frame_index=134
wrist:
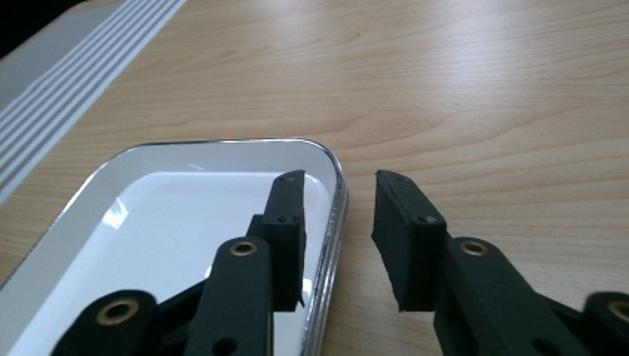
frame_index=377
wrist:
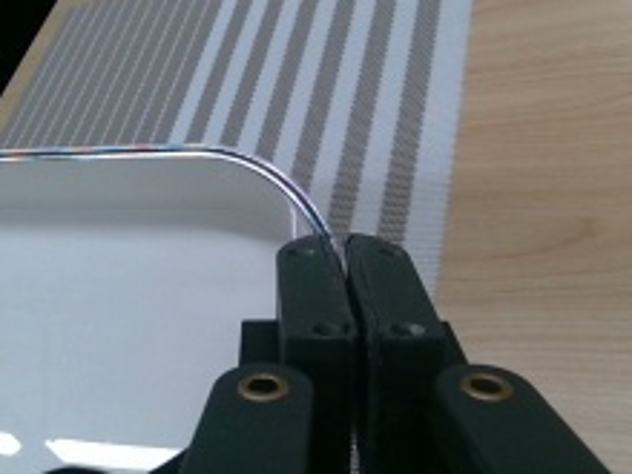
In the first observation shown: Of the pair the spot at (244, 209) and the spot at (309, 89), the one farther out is the spot at (309, 89).
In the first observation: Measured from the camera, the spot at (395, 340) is 11.9 cm away.
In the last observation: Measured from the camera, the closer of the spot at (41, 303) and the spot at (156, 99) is the spot at (41, 303).
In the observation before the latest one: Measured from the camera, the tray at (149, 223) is 18.8 cm away.
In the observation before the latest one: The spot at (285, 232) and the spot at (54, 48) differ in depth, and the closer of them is the spot at (285, 232).
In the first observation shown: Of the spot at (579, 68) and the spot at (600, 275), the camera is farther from the spot at (579, 68).
